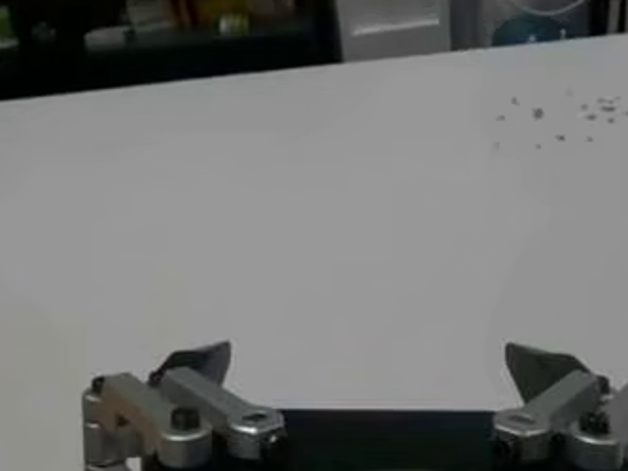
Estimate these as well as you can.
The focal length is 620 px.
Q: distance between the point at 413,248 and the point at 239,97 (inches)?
I'd say 12 in.
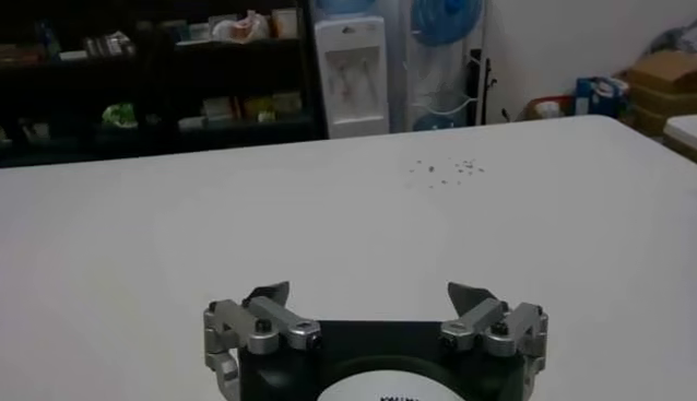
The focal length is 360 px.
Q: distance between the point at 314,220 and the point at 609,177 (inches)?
I'd say 15 in.
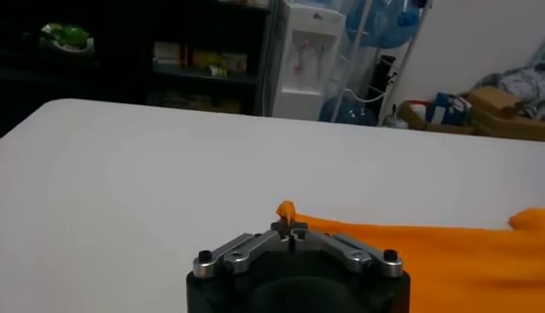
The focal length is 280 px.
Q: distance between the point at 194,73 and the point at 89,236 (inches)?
I'd say 56 in.
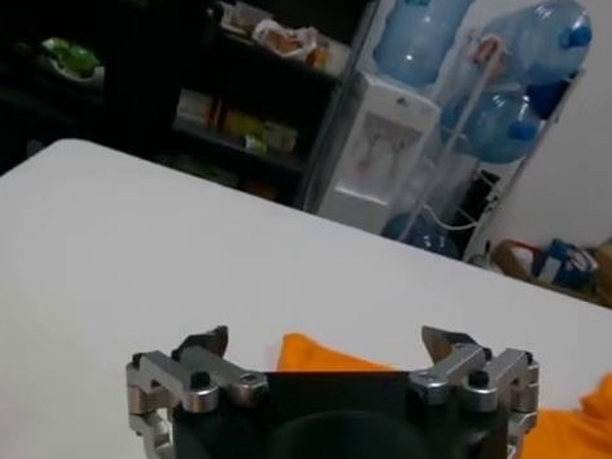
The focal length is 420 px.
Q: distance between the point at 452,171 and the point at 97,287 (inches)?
I'd say 78 in.
